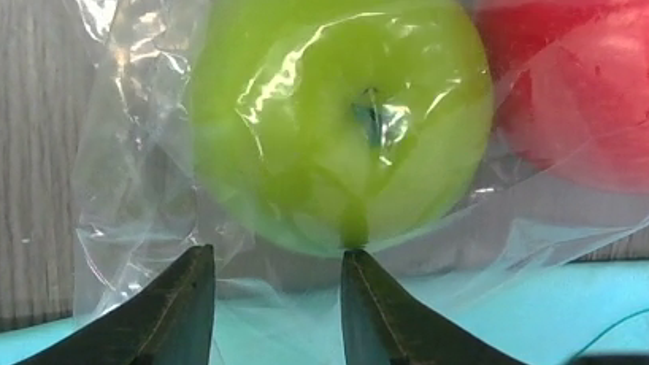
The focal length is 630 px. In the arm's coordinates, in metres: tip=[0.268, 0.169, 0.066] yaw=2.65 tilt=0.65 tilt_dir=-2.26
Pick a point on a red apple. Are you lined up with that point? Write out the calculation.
Red apple: pixel (645, 35)
Where the gripper would land if lowered vertically: (253, 198)
Error right in the picture ≈ 0.074 m
Error up in the picture ≈ 0.052 m
Picture right, in the arm's axes = (cos(yaw), sin(yaw)) = (cos(2.65), sin(2.65)) = (-0.882, 0.472)
Picture up, in the arm's axes = (-sin(yaw), cos(yaw)) = (-0.472, -0.882)
Move = error right × picture right + error up × picture up = 0.074 × (-0.882, 0.472) + 0.052 × (-0.472, -0.882) = (-0.090, -0.011) m
New position = tip + move = (0.268, 0.169) + (-0.090, -0.011) = (0.178, 0.158) m
Length of the move = √((-0.090)² + (-0.011)²) = 0.091 m
Lined up (within 0.02 m)? 0.091 ≥ 0.02, so no
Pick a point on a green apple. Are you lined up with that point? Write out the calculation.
Green apple: pixel (340, 100)
Where the gripper would land if lowered vertically: (253, 198)
Error right in the picture ≈ 0.012 m
Error up in the picture ≈ 0.038 m
Picture right, in the arm's axes = (cos(yaw), sin(yaw)) = (cos(2.65), sin(2.65)) = (-0.882, 0.472)
Picture up, in the arm's axes = (-sin(yaw), cos(yaw)) = (-0.472, -0.882)
Move = error right × picture right + error up × picture up = 0.012 × (-0.882, 0.472) + 0.038 × (-0.472, -0.882) = (-0.029, -0.028) m
New position = tip + move = (0.268, 0.169) + (-0.029, -0.028) = (0.239, 0.141) m
Length of the move = √((-0.029)² + (-0.028)²) = 0.040 m
Lined up (within 0.02 m)? 0.040 ≥ 0.02, so no
